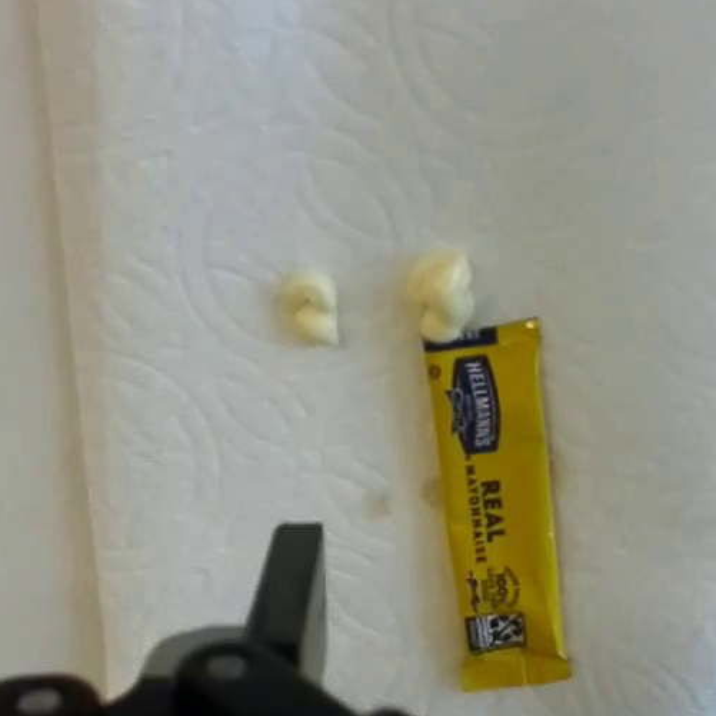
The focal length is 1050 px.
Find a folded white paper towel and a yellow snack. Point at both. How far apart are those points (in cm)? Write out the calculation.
Folded white paper towel: pixel (623, 122), depth ≈ 23.3 cm
Yellow snack: pixel (500, 519), depth ≈ 27.1 cm
Gap in the image plane ≈ 9.5 cm
Depth gap = 27.1 − 23.3 = 3.8 cm
Total distance = √(gap in the image plane² + depth gap²) = √(9.5² + 3.8²) = 10.2 cm
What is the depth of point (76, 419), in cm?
26.9
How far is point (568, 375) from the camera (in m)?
0.26
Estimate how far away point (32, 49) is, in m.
0.24
